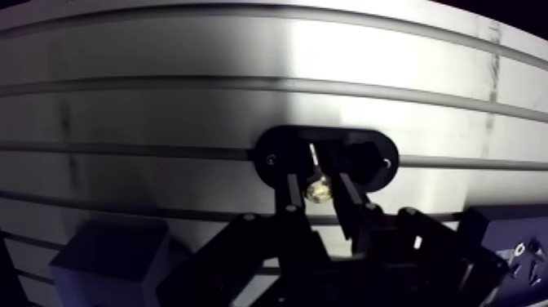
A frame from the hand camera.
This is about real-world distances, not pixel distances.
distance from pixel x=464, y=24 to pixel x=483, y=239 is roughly 17.6 centimeters
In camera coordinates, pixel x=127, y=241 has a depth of 21.3 centimeters.
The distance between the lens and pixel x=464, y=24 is 18.9 centimeters.
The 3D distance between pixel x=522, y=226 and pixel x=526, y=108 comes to 12.5 centimeters.
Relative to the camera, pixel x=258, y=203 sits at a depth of 23.1 centimeters.
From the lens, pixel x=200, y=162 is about 22.2 centimeters away.
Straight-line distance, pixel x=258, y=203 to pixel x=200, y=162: 5.2 centimeters.
